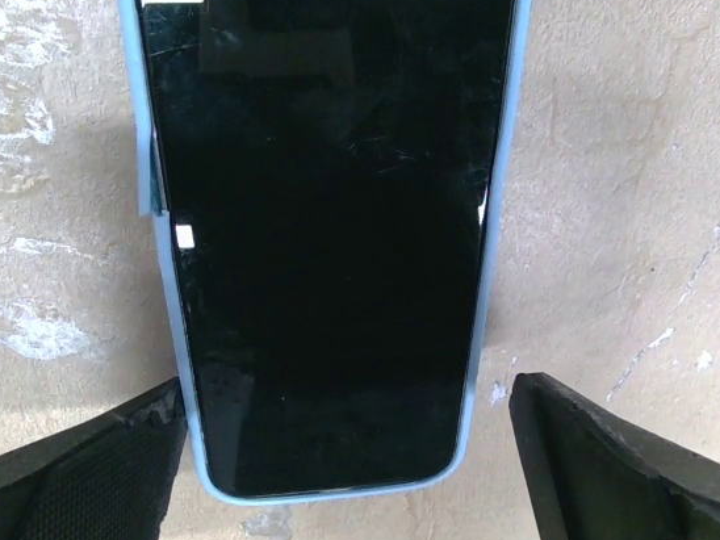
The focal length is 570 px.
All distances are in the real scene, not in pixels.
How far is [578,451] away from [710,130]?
9.0 cm

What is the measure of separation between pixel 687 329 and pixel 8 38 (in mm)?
190

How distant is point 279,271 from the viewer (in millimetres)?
127

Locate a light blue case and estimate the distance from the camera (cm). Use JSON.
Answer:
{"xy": [170, 279], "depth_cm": 12.5}

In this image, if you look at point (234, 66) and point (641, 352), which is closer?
point (234, 66)

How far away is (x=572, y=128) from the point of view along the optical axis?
0.135 m

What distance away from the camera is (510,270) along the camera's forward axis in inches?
5.92

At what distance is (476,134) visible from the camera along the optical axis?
120 mm

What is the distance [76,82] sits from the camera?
0.380 feet

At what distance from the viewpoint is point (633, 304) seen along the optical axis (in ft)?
0.532

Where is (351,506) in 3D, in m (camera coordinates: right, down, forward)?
(-0.003, 0.079, 0.185)

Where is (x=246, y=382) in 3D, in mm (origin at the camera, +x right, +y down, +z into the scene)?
(-28, 28, 139)

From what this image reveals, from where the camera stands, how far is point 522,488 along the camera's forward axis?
0.193 metres

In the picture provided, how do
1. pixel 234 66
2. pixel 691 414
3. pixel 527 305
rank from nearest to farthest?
pixel 234 66, pixel 527 305, pixel 691 414

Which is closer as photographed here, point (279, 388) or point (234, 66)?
point (234, 66)

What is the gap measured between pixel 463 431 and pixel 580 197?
0.233ft

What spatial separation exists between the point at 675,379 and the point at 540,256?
0.074 metres

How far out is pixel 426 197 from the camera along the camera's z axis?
0.408 feet
